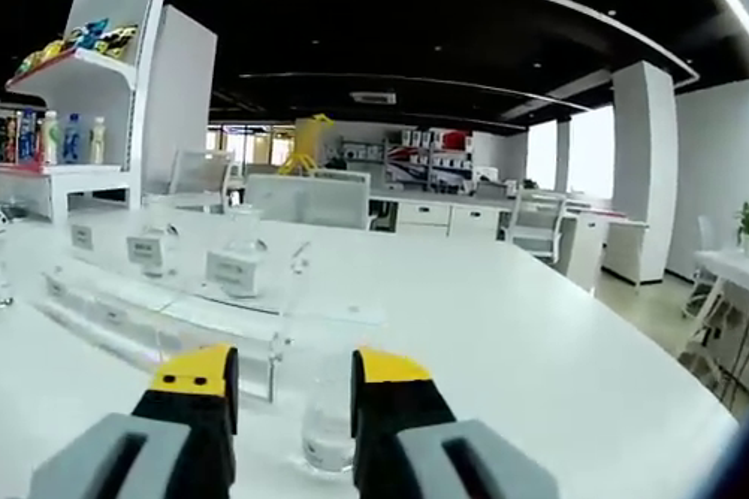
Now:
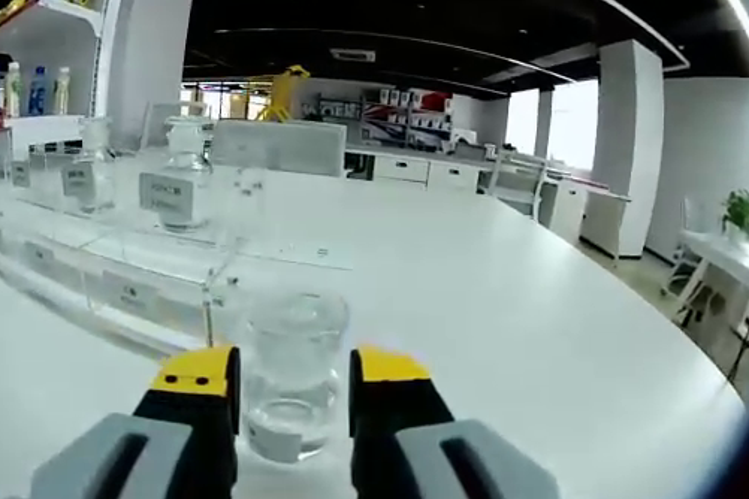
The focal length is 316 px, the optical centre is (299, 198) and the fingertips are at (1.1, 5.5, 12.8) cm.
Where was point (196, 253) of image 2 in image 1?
[260, 318]
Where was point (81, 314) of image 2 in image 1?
[150, 364]
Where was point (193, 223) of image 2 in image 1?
[253, 294]
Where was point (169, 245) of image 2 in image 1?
[235, 312]
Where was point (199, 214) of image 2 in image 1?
[259, 288]
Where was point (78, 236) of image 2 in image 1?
[150, 300]
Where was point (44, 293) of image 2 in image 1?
[115, 346]
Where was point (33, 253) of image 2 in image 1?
[105, 312]
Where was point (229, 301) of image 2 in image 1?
[287, 356]
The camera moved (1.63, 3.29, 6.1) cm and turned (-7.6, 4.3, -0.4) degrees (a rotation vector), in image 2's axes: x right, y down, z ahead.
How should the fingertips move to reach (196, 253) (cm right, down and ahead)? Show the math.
Match in image 1: (260, 318)
Lens distortion: small
Without the rotation = (260, 318) rotated by (7.6, -4.3, 0.4) degrees = (237, 273)
Disparity in x = 237 - 196 = 41 px
Pixels from centre = 237 - 299 = -62 px
Depth = (focal length * move right - pixels from centre * move ahead) / disparity = (316 * 1.63 - (-62) * 6.1) / 41 = (515.08 - (-378.2)) / 41 = 893.28 / 41 = 21.8 cm
Right of the camera ≈ -7.4 cm
Down from the camera ≈ 4.0 cm
Offset = (right, down, depth) - fingertips = (-7.4, 4.0, 21.8) - (1.1, 5.5, 12.8) = (-8.5, -1.5, 9.0) cm
Would the fingertips close on that exact spot? no
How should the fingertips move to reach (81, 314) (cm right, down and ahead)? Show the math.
Match in image 1: (150, 364)
Lens distortion: too large to triangulate
Estimated depth ≈ 20.2 cm
Right of the camera ≈ -17.9 cm
Down from the camera ≈ 9.6 cm
Offset = (right, down, depth) - fingertips = (-17.9, 9.6, 20.2) - (1.1, 5.5, 12.8) = (-19.0, 4.1, 7.4) cm
Would the fingertips close on that exact spot? no
